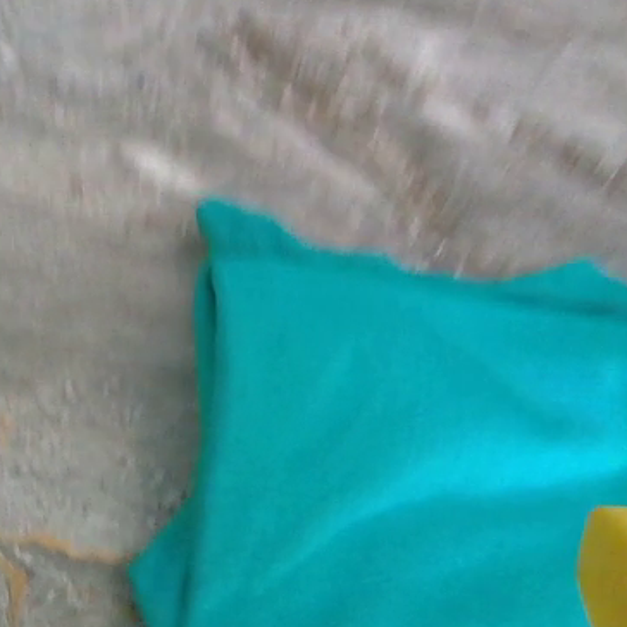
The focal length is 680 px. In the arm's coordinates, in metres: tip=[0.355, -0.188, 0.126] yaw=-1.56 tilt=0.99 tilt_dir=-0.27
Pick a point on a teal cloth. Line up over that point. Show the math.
Teal cloth: pixel (419, 433)
Spot straight below the gripper: (110, 595)
Offset right in the picture ≈ 0.093 m
Offset up in the picture ≈ 0.050 m
Picture right, in the arm's axes = (cos(yaw), sin(yaw)) = (cos(-1.56), sin(-1.56)) = (0.011, -1.000)
Picture up, in the arm's axes = (-sin(yaw), cos(yaw)) = (1.000, 0.011)
Move = offset right · picture right + offset up · picture up = 0.093 · (0.011, -1.000) + 0.050 · (1.000, 0.011) = (0.051, -0.092) m
New position = tip + move = (0.355, -0.188) + (0.051, -0.092) = (0.406, -0.280) m
Distance to move = √(0.051² + (-0.092)²) = 0.105 m
Lined up before moving (within 0.02 m)? 0.105 ≥ 0.02, so no
